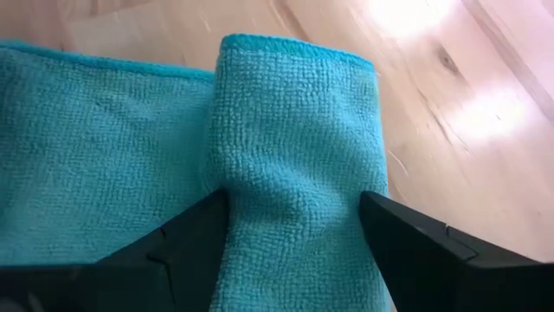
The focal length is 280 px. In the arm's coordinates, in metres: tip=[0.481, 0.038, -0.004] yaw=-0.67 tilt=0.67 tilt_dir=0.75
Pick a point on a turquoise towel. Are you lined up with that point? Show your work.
Turquoise towel: pixel (130, 135)
Going straight down, the gripper lands at: (304, 204)
Error right in the image ≈ -0.070 m
Error up in the image ≈ 0.027 m
Image right, in the arm's axes = (cos(yaw), sin(yaw)) = (cos(-0.67), sin(-0.67)) = (0.784, -0.621)
Image up, in the arm's axes = (-sin(yaw), cos(yaw)) = (0.621, 0.784)
Move = error right × image right + error up × image up = -0.070 × (0.784, -0.621) + 0.027 × (0.621, 0.784) = (-0.038, 0.065) m
Goal = tip + move = (0.481, 0.038) + (-0.038, 0.065) = (0.443, 0.103) m
Distance to move = √((-0.038)² + 0.065²) = 0.075 m
Lined up (within 0.02 m)? 0.075 ≥ 0.02, so no
